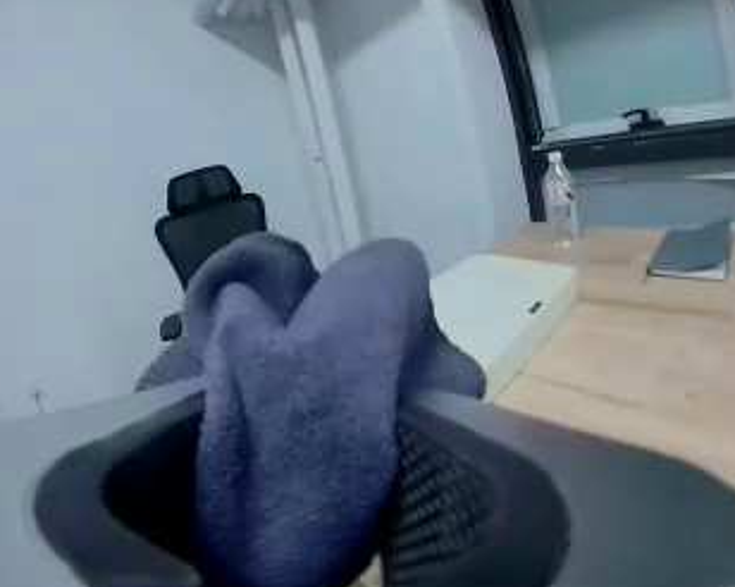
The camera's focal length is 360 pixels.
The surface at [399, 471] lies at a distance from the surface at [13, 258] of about 1.98 m.
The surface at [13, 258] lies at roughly 1.21 m from the camera.
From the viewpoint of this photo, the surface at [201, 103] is 1.57 m away.
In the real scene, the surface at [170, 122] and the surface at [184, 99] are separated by 0.15 m, point to point.
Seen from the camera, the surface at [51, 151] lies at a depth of 1.20 m.
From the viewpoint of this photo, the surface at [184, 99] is 1.51 m away.
